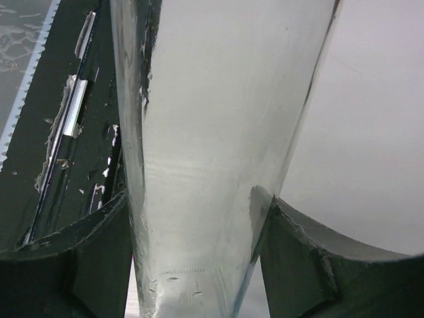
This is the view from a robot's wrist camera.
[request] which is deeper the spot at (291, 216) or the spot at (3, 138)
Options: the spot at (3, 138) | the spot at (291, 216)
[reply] the spot at (3, 138)
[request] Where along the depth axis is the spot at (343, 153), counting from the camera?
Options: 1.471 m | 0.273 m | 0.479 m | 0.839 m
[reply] 0.273 m
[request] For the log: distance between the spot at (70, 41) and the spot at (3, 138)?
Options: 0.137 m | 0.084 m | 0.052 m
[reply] 0.137 m
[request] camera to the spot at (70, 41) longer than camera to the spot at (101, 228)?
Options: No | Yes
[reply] Yes
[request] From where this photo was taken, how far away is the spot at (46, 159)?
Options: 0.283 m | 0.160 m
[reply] 0.283 m
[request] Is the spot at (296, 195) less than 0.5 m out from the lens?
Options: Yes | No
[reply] Yes
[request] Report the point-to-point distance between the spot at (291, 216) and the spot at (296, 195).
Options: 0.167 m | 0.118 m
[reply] 0.167 m
